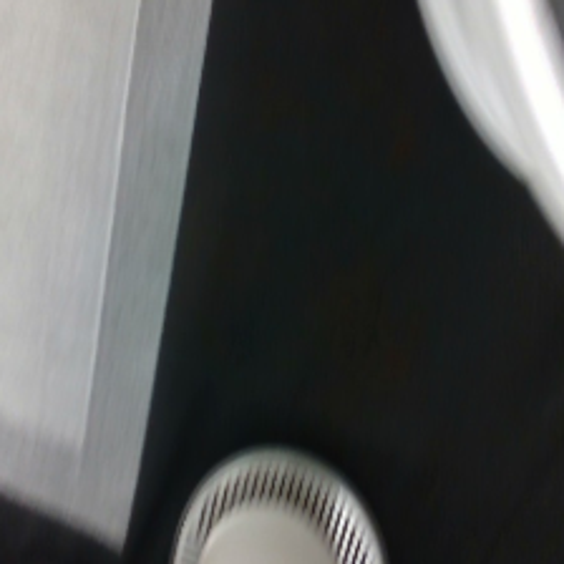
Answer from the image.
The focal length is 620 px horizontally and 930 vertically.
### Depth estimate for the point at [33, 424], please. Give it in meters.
0.440 m

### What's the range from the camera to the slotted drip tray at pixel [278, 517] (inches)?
15.6 in

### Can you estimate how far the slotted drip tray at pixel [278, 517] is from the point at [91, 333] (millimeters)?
150 mm

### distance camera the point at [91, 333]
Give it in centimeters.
42.1 cm

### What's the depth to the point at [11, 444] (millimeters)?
446 mm

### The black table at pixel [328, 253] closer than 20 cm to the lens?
no

